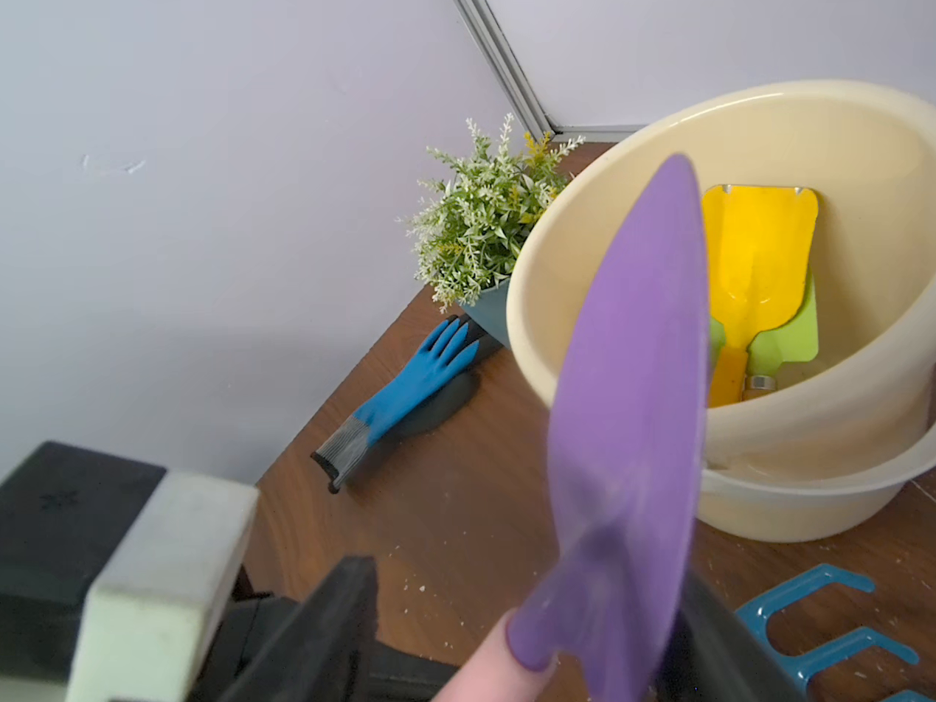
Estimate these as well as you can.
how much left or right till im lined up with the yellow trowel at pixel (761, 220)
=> Measured sideways from the fingers, the position of the yellow trowel at pixel (761, 220) is 168 millimeters right.
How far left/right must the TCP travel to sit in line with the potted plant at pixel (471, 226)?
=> Measured left/right from the fingertips, the potted plant at pixel (471, 226) sits 16 millimeters left.
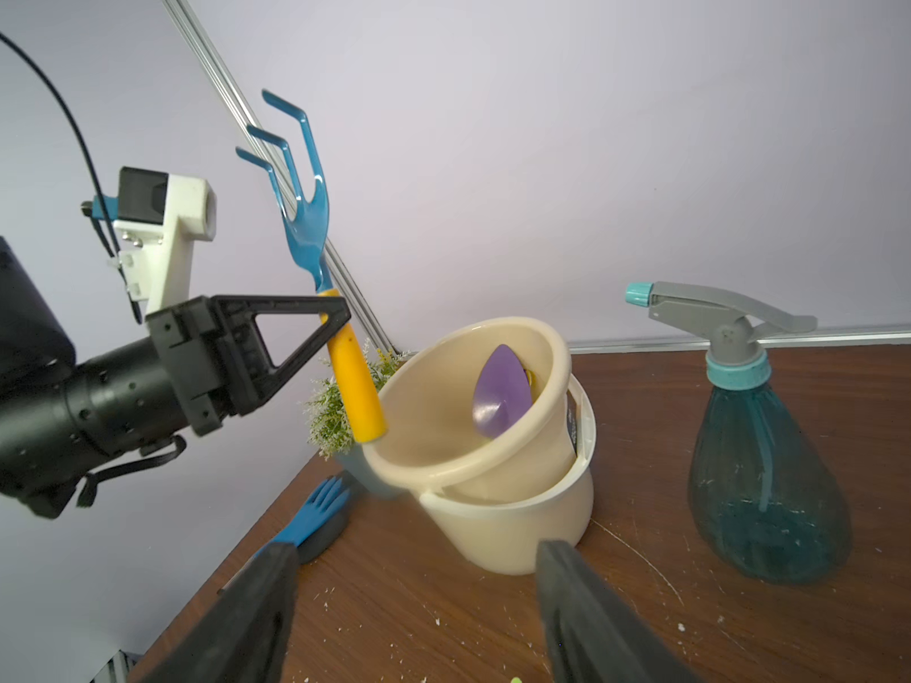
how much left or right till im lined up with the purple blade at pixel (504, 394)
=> Measured sideways from the fingers, the position of the purple blade at pixel (504, 394) is 109 millimeters right.
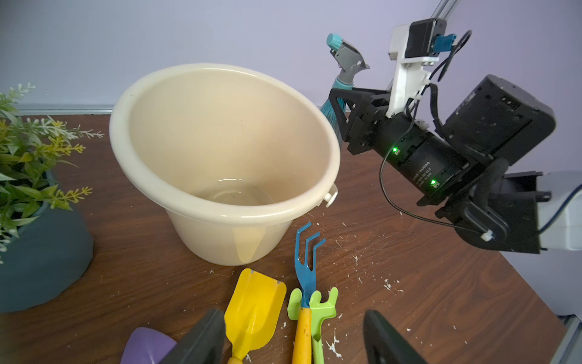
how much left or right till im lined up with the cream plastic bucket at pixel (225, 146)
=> Measured sideways from the fingers, the position of the cream plastic bucket at pixel (225, 146) is 104 millimeters left.
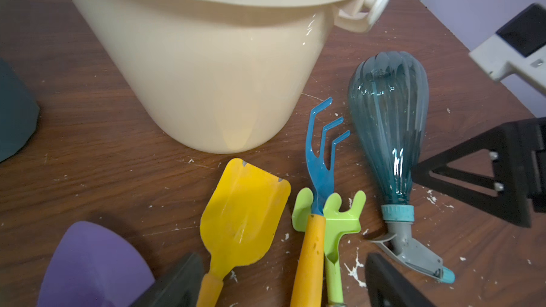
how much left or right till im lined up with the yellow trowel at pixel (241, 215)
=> Measured sideways from the fingers, the position of the yellow trowel at pixel (241, 215) is 38 millimeters left.
